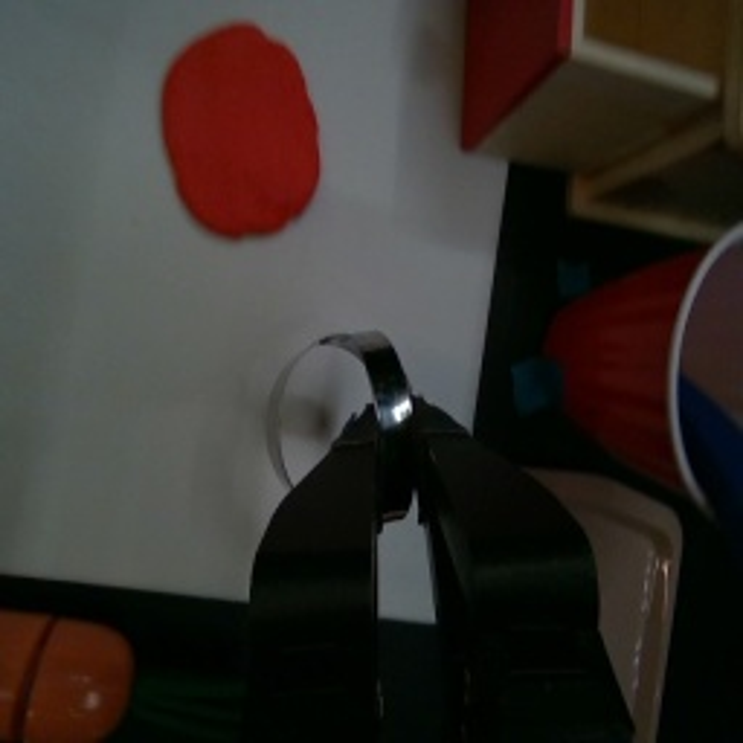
The flat red dough disc at (242, 132) — how wide is it in reality?
=> Best guess: 69 millimetres.
Camera-to-orange toy at (59, 674) range?
=> 192 millimetres or so.
What distance is the flat red dough disc at (242, 132) from the camera at?
=> The camera is 217 millimetres from the flat red dough disc at (242, 132).
How far from the flat red dough disc at (242, 132) is the orange toy at (59, 674)?
=> The distance is about 198 millimetres.
